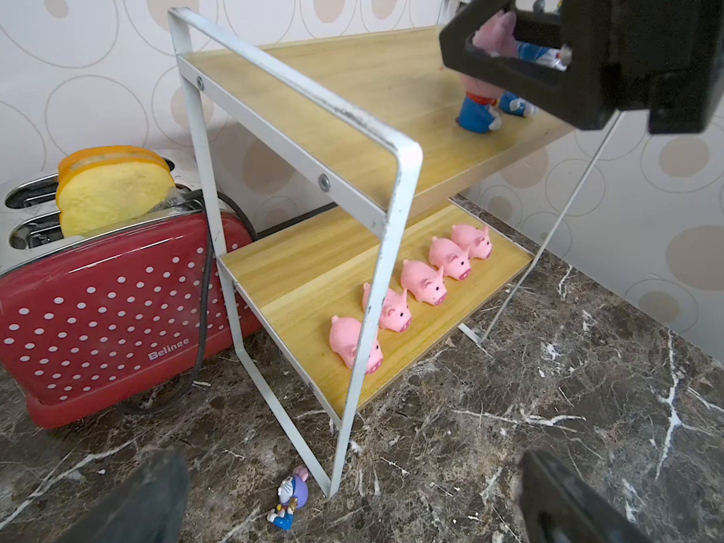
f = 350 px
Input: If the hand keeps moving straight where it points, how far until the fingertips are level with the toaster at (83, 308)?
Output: ~20.1 centimetres
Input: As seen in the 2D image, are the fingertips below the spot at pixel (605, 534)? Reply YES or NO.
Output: NO
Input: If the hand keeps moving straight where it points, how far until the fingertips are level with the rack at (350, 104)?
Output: ~8.3 centimetres
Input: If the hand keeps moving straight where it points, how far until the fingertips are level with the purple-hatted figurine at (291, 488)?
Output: ~15.1 centimetres
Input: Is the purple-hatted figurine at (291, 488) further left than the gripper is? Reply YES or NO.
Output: YES
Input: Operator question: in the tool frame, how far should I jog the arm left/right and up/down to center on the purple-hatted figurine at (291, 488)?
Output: left: 5.9 centimetres, down: 24.5 centimetres
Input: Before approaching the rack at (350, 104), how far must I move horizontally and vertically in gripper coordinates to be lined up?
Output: left: 0.1 centimetres, up: 8.0 centimetres
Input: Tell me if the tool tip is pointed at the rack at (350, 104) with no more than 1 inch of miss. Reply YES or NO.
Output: NO
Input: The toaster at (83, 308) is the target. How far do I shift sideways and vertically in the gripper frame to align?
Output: left: 24.0 centimetres, down: 8.3 centimetres
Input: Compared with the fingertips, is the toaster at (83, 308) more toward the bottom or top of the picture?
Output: top
